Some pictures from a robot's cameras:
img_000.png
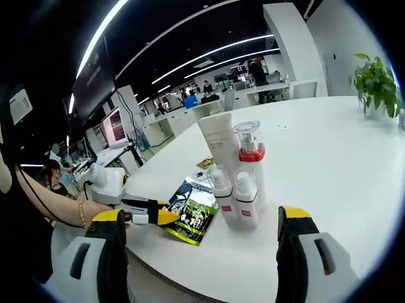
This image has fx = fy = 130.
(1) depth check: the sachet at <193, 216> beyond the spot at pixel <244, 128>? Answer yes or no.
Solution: yes
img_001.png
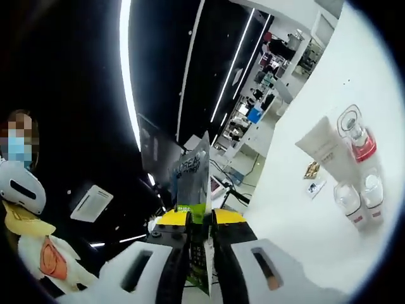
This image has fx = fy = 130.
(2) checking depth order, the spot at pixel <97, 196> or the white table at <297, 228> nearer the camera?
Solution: the white table at <297, 228>
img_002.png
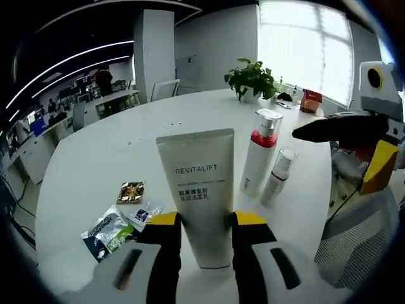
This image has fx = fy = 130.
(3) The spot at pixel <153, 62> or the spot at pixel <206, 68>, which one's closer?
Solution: the spot at pixel <153, 62>
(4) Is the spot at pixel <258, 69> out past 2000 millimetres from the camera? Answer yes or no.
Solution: no
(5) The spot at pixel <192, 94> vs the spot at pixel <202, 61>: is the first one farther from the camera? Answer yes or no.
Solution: no
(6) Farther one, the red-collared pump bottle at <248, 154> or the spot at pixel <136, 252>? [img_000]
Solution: the spot at pixel <136, 252>
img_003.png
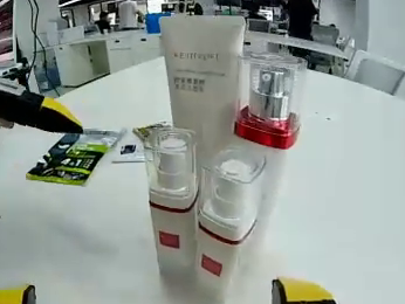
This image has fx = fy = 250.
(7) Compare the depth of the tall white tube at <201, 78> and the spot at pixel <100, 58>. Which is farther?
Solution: the spot at pixel <100, 58>
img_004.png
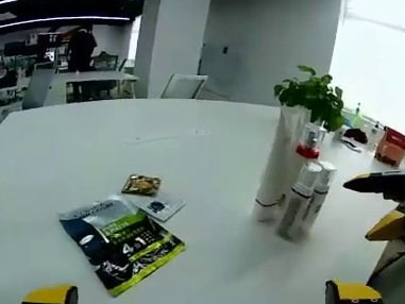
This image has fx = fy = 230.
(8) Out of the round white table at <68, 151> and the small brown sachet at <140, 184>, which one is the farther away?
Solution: the round white table
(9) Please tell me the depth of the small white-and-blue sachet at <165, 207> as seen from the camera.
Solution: 347 millimetres
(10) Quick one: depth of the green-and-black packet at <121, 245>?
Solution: 256 millimetres
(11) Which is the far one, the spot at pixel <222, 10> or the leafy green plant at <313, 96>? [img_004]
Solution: the spot at pixel <222, 10>
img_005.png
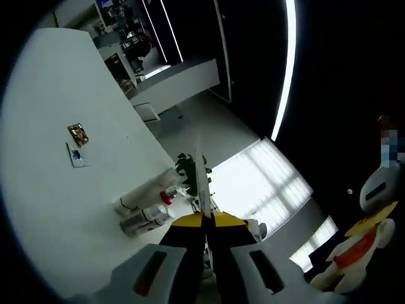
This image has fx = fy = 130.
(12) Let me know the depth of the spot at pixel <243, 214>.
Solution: 2250 millimetres
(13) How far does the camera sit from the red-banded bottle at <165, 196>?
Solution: 301 millimetres
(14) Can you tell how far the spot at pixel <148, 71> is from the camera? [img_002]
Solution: 2189 millimetres
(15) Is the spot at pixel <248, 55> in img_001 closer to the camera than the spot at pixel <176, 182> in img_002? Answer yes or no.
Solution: no
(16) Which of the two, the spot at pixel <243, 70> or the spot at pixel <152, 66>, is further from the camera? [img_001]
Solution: the spot at pixel <243, 70>
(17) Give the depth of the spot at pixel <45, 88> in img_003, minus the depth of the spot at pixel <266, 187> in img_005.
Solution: 800 millimetres
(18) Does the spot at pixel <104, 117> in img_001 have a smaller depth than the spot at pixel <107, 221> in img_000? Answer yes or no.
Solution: no
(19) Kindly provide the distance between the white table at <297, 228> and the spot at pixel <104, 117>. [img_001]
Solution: 2665 millimetres
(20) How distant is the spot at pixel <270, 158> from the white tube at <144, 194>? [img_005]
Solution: 2919 millimetres
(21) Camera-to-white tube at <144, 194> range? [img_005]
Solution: 264 millimetres
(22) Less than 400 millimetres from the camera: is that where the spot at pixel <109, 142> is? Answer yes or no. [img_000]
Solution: no
